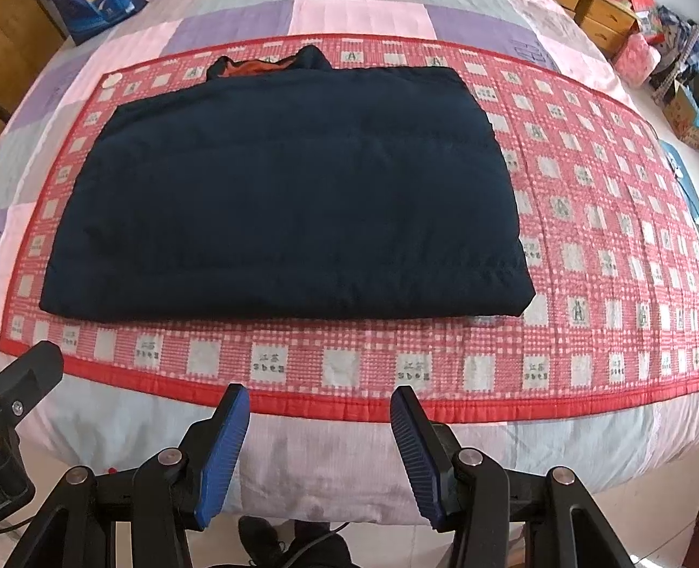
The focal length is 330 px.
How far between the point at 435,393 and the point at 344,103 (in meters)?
0.357

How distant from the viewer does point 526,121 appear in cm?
46.8

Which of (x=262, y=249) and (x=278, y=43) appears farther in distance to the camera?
(x=278, y=43)

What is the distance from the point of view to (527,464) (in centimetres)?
32.1

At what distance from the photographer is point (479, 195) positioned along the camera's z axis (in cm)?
33.4

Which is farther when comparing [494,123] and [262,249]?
[494,123]

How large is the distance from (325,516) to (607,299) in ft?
1.566

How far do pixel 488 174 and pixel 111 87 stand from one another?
0.782m

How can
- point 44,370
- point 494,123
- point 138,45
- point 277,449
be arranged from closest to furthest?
point 44,370, point 277,449, point 494,123, point 138,45

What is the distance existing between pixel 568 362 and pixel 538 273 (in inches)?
4.80

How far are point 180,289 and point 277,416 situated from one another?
177mm

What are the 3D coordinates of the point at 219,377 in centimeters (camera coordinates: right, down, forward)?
(-14.6, 10.4, 34.5)

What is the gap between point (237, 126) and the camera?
37.8 cm

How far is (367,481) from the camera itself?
1.040 ft

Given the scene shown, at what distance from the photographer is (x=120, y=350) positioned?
0.352 m

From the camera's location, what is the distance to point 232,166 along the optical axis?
37.0 cm

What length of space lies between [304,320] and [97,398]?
30.6 centimetres

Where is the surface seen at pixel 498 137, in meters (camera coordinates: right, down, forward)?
(0.235, -0.232, 0.452)

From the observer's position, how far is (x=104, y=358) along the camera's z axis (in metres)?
0.348

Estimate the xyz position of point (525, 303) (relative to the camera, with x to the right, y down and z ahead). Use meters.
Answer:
(0.188, 0.018, 0.320)

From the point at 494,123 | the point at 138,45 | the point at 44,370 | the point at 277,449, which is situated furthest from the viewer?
the point at 138,45

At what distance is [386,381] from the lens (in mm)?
346

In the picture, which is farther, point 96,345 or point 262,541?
point 262,541
